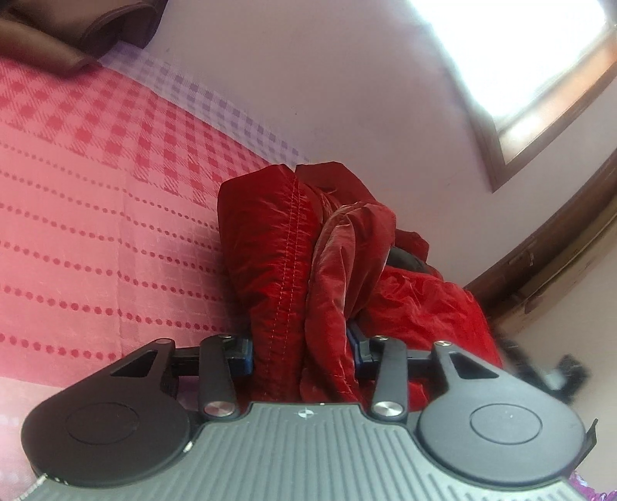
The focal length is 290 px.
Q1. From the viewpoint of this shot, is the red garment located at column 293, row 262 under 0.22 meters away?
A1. Yes.

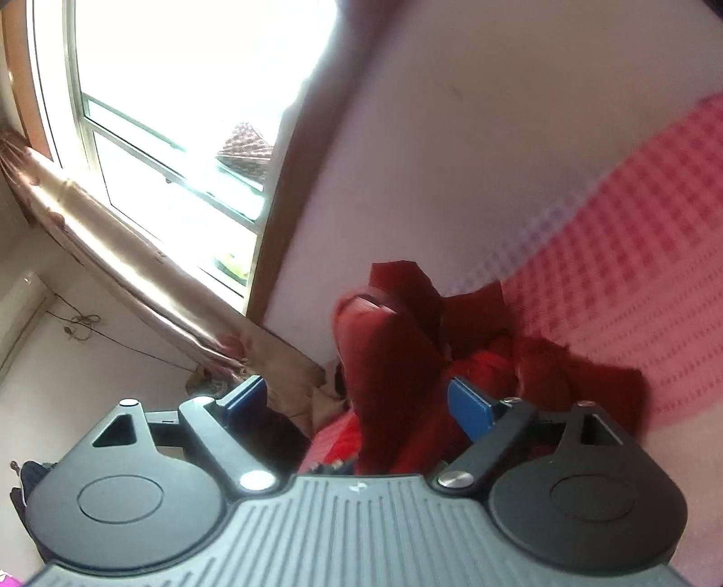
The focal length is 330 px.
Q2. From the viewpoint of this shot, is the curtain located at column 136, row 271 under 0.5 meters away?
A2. No.

